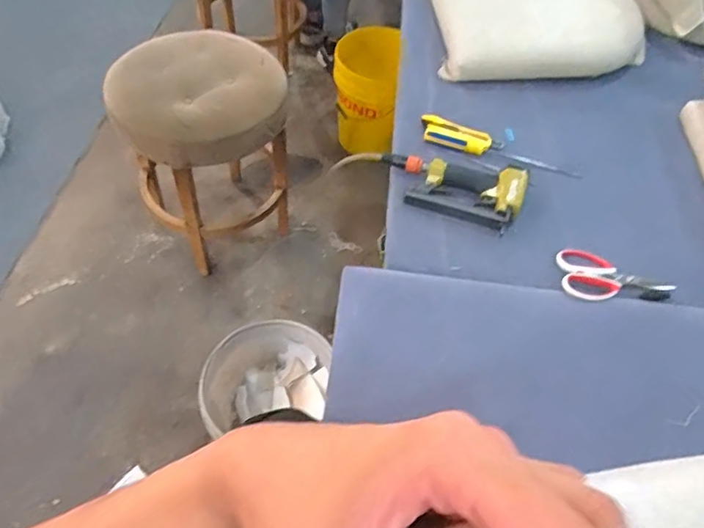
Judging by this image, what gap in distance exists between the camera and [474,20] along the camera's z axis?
3.919 feet

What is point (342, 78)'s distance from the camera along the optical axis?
6.284ft

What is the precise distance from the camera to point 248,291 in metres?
1.788

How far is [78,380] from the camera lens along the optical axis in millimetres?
1647

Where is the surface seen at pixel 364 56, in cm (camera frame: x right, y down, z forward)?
(4.3, -69.7, 188.8)

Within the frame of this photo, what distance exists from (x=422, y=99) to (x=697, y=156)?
53.6 centimetres

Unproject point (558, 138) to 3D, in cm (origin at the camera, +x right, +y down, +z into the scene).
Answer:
(39.9, -24.3, 108.9)

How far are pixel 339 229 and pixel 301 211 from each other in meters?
0.149

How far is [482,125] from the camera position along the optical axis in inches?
43.80

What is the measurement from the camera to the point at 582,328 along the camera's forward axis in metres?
0.865

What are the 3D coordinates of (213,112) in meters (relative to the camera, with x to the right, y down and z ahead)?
(-0.339, -0.372, 1.383)

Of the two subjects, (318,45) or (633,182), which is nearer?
(633,182)

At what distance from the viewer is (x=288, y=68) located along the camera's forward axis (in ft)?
7.454

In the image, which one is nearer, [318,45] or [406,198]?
[406,198]

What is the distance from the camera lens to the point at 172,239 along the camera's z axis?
179.9 cm

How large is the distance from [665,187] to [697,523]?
3.052 feet

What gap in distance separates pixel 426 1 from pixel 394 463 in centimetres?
131.8

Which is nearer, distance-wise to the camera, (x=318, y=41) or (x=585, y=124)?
(x=585, y=124)

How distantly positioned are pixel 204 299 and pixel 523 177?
1.128 m

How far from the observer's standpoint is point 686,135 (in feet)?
3.648

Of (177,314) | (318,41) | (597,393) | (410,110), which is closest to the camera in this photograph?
(597,393)

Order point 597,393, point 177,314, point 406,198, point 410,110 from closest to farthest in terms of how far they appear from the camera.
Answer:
point 597,393, point 406,198, point 410,110, point 177,314

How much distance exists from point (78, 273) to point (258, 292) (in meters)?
0.562
